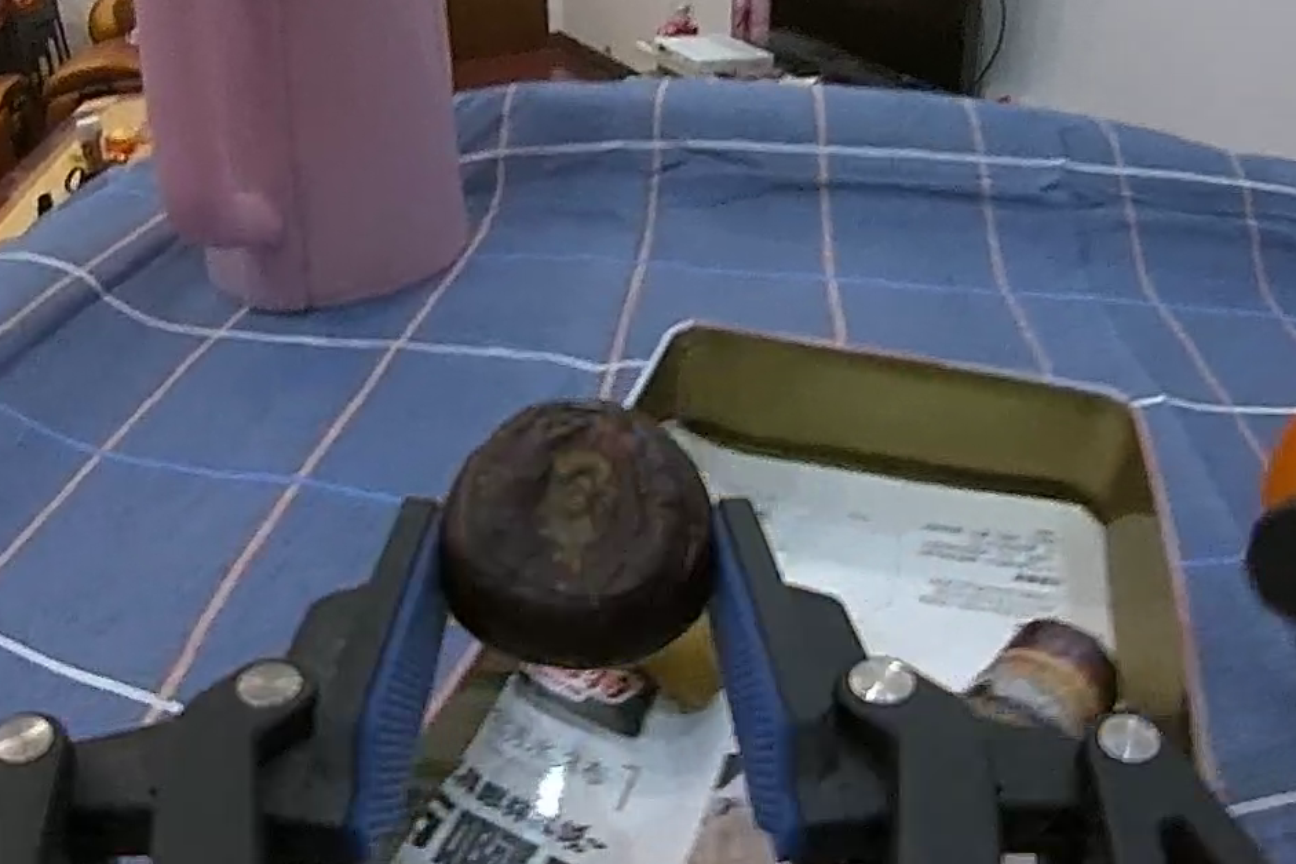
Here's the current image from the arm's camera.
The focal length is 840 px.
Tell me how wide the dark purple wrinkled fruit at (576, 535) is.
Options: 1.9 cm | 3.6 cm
3.6 cm

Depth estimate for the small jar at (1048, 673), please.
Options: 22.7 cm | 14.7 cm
14.7 cm

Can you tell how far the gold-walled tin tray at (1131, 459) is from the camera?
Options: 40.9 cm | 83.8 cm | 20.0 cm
20.0 cm

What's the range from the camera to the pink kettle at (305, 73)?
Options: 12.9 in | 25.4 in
12.9 in

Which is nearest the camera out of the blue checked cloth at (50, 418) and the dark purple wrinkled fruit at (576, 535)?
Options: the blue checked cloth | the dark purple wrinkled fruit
the dark purple wrinkled fruit

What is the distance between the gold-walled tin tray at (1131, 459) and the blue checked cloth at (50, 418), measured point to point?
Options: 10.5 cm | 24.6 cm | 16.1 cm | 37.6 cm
37.6 cm

